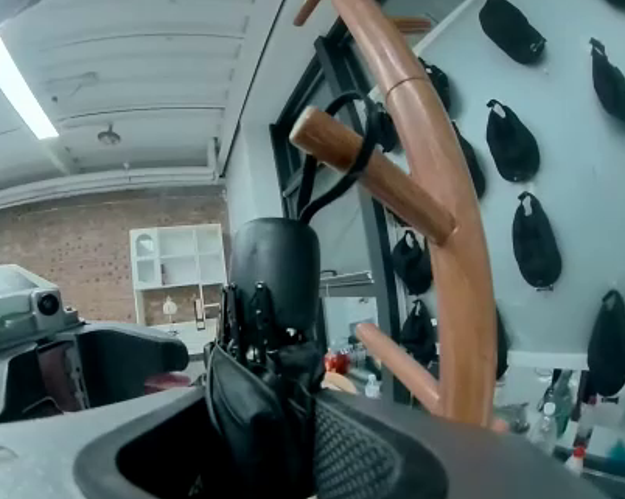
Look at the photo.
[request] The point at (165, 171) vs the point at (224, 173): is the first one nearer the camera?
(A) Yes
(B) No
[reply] (A) Yes
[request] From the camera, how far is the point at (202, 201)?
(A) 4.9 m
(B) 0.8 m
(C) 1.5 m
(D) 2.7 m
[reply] (D) 2.7 m
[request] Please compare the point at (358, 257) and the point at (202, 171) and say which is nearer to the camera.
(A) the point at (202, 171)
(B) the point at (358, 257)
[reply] (B) the point at (358, 257)
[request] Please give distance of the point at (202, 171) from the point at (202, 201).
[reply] 0.4 m
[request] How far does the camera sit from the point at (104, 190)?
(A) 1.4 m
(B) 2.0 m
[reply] (B) 2.0 m
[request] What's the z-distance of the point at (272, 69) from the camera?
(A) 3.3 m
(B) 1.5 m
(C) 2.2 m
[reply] (B) 1.5 m
